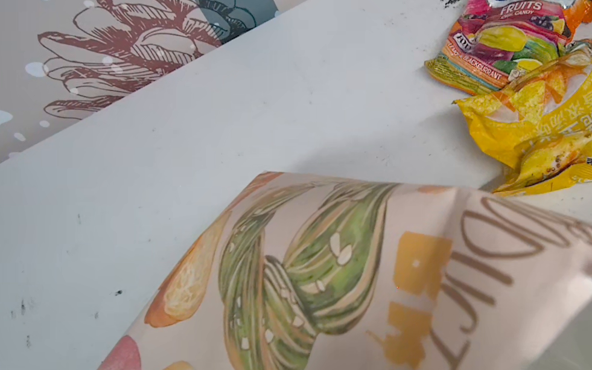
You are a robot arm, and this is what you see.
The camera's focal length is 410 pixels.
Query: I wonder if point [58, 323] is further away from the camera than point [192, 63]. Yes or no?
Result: No.
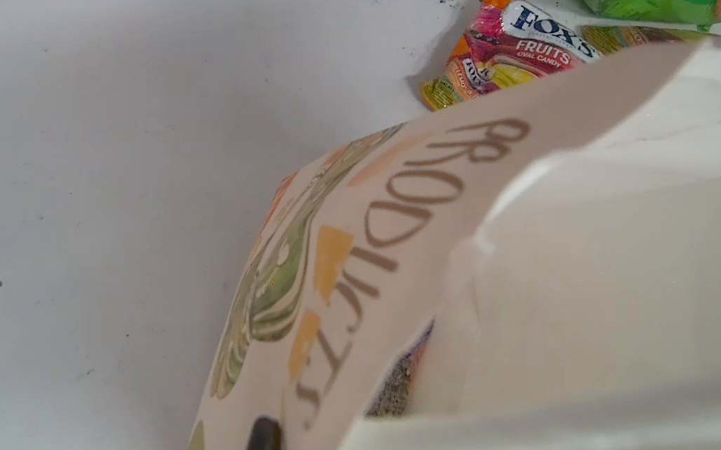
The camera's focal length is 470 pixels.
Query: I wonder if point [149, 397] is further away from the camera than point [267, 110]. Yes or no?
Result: No.
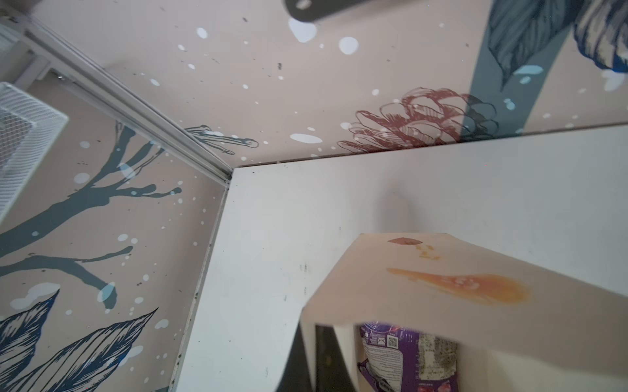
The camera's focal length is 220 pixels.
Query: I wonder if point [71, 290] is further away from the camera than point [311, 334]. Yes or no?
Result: Yes.
